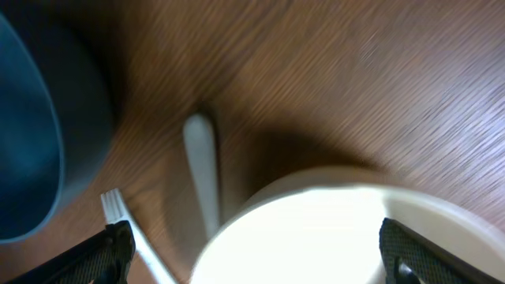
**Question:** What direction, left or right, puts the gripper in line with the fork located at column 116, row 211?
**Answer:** left

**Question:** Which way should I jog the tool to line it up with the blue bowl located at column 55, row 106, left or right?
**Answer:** left

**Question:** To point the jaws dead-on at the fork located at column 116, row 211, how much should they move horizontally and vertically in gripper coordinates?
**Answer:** left by 11.5 cm / down by 7.5 cm

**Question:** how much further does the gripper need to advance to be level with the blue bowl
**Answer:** 4.9 cm

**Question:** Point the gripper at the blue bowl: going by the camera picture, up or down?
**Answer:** up

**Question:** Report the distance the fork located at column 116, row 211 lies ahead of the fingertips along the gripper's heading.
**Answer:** 10.1 cm

